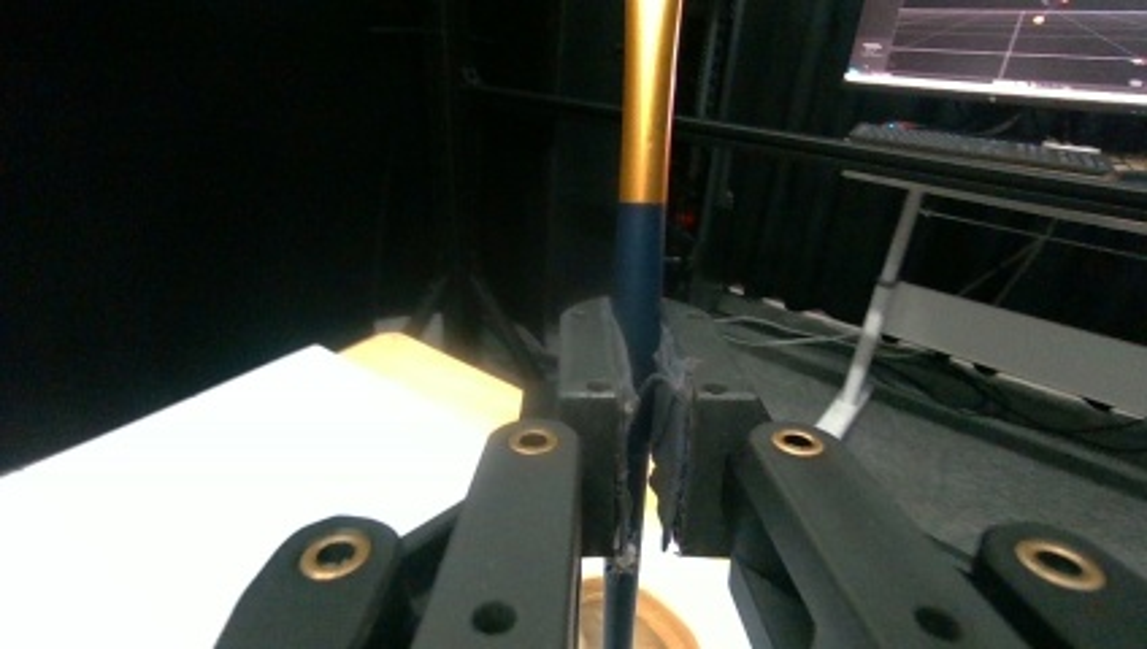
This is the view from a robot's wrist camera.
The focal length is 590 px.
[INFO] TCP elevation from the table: 268 mm
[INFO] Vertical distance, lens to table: 325 mm
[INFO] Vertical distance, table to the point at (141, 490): 0 mm
